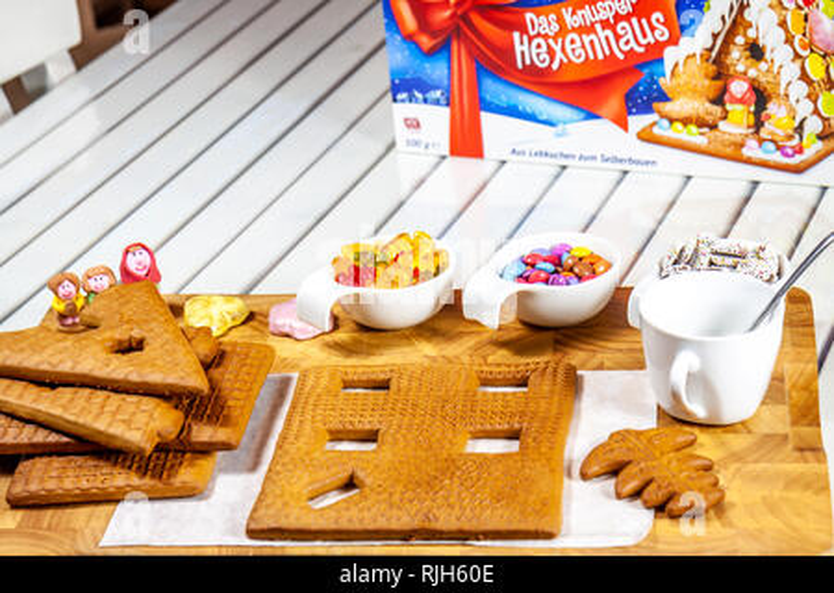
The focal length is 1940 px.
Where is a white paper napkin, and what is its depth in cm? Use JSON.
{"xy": [265, 427], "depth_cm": 111.7}
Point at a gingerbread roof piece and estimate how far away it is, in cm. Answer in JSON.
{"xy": [421, 454], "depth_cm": 106.9}
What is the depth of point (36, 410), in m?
1.077
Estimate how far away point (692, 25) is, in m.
1.371
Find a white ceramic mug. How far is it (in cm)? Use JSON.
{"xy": [707, 343], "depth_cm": 105.4}
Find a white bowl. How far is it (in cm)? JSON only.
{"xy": [375, 299], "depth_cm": 117.4}
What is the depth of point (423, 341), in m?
1.186
